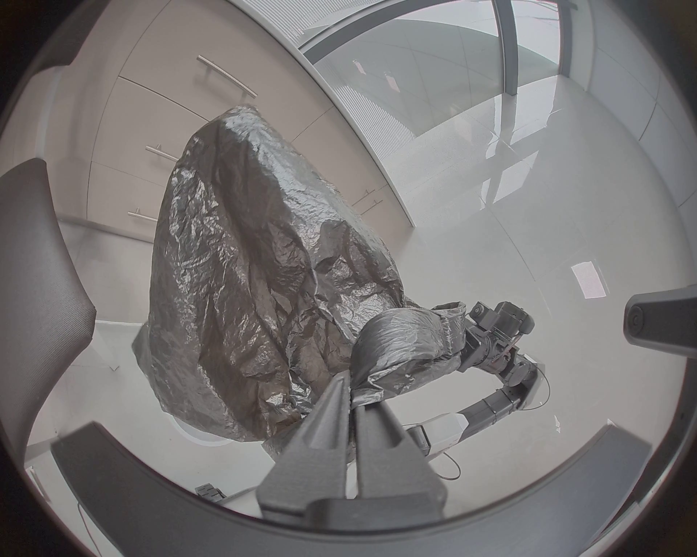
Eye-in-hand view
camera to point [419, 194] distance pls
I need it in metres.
1.002 m.
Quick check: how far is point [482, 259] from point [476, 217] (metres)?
0.226 m.
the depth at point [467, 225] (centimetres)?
85.2 cm.
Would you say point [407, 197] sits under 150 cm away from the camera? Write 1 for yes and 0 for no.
1
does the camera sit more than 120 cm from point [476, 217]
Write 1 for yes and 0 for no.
0
